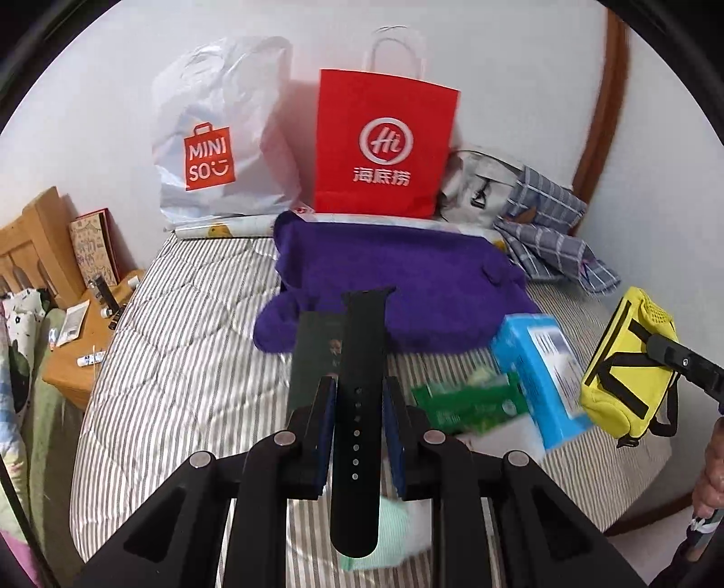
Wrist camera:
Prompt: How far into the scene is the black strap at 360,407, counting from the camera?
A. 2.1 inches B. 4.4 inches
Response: B

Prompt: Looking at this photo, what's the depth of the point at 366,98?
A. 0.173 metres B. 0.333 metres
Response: B

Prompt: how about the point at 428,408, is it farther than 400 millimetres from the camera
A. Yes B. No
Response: B

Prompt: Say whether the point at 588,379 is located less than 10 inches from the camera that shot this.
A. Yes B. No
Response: A

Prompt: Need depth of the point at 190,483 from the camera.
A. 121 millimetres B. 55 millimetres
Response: B

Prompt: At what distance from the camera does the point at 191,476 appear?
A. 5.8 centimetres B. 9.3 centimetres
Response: A

